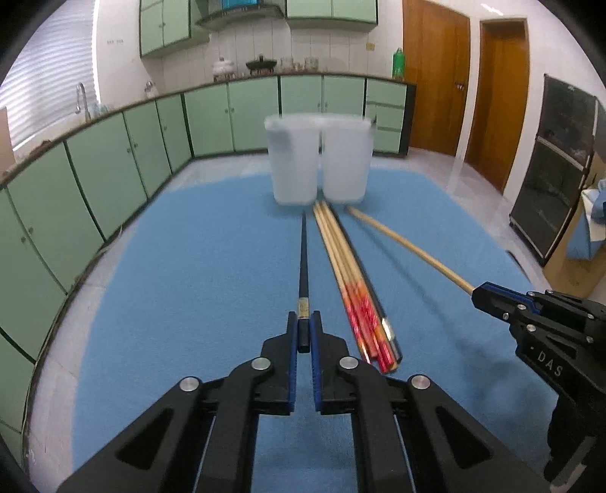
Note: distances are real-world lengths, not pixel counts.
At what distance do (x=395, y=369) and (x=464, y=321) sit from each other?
0.10 meters

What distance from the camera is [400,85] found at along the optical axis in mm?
1449

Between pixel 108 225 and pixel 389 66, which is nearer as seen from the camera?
pixel 108 225

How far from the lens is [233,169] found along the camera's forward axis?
1.77 metres

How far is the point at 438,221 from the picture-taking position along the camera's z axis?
1.020 ft

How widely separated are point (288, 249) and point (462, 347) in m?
0.21

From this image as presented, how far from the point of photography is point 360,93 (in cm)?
156.4

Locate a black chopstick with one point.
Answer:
(303, 262)

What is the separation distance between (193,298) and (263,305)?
0.245 ft

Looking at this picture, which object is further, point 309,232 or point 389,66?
point 389,66

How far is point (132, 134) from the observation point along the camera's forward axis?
3.566 feet

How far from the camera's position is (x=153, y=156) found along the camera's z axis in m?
1.39

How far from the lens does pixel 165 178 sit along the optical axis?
1.61 metres

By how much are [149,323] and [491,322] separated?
35.7 centimetres

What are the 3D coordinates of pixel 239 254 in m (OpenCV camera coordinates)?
(-0.073, -0.004, 0.261)

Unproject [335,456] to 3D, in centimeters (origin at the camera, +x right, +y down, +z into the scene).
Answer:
(2.2, 13.5, 11.4)

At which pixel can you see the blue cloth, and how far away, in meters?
[197,273], 0.239 meters

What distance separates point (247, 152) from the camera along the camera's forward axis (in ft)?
6.61

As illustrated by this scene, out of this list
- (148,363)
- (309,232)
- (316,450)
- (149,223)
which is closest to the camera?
(316,450)
